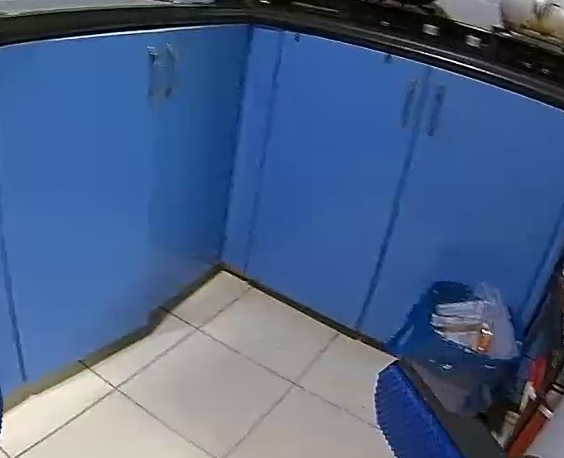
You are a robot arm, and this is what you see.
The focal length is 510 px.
(1) From the camera, how far is the spot at pixel column 317, row 68?
Solution: 114.1 centimetres
(2) 50 centimetres: is the spot at pixel column 189, row 98 farther than that from the camera? Return a boolean.
Solution: True
(3) Which one is closer up, the spot at pixel column 83, row 283 or the spot at pixel column 239, row 55?
Solution: The spot at pixel column 83, row 283
